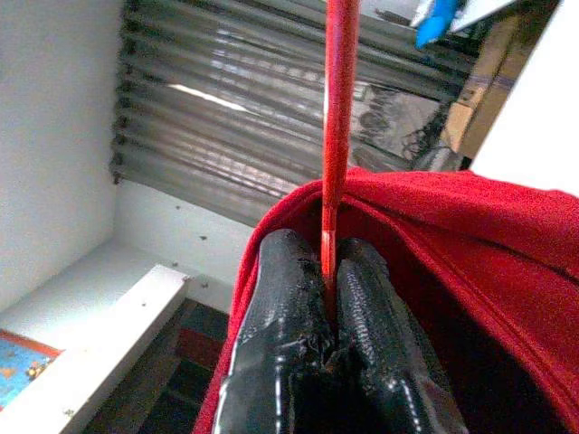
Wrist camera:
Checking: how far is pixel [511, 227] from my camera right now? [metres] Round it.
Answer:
About 0.10 metres.
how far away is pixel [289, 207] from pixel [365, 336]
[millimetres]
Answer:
About 47 millimetres.
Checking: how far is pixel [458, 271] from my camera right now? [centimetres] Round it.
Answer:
About 9 centimetres.
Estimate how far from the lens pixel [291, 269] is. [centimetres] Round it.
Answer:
About 7 centimetres.
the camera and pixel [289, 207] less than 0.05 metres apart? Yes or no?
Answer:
No.
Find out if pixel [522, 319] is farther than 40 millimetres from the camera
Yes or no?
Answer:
Yes.
